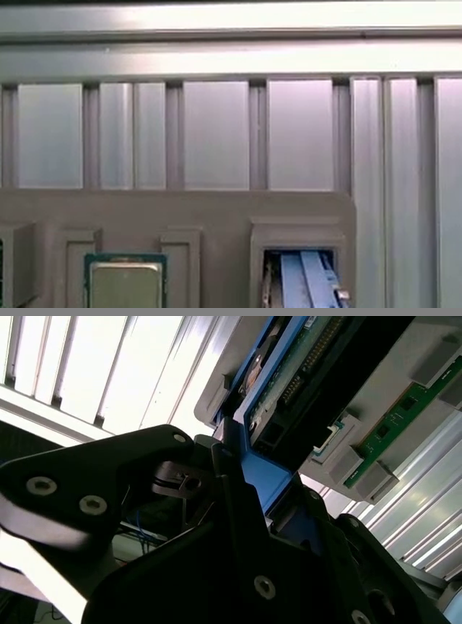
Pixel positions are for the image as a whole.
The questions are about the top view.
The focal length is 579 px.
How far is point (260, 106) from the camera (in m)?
0.275
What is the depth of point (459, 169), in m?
0.272
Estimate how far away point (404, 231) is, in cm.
27.2
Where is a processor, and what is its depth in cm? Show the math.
Pixel: (126, 298)
Edges: (85, 294), (166, 296)
Size in the image = sqrt((166 - 85)^2 + (296 - 294)^2) = 81 px
Physical size: about 3.5 cm
Depth = focal length * physical size / size in the image = 579 * 3.5 / 81 = 25.0 cm
